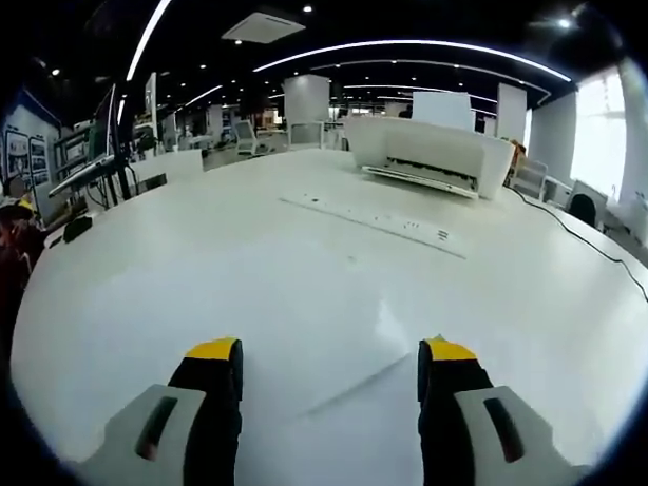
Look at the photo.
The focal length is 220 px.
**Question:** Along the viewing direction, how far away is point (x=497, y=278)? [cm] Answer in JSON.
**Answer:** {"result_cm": 18.0}

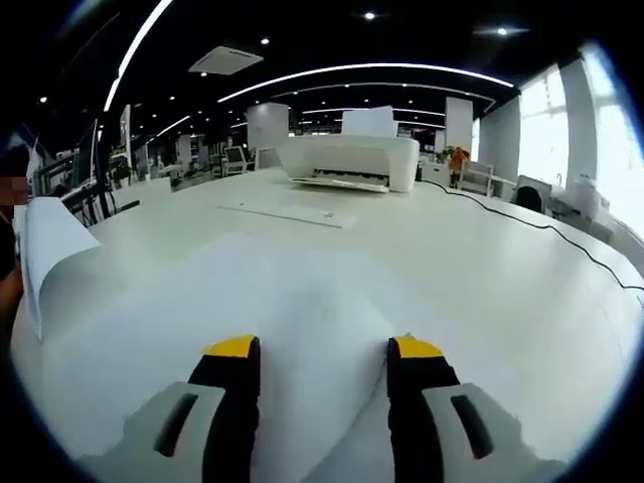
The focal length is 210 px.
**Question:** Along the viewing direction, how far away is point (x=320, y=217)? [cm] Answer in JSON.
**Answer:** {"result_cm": 37.1}

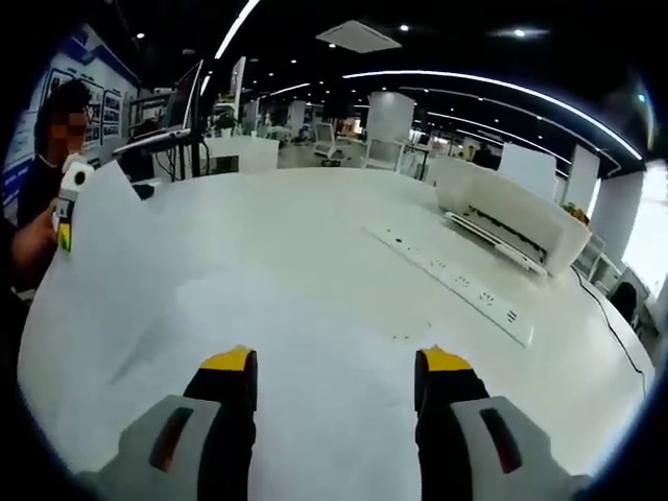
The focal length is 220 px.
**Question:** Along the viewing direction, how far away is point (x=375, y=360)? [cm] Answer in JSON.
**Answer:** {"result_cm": 15.1}

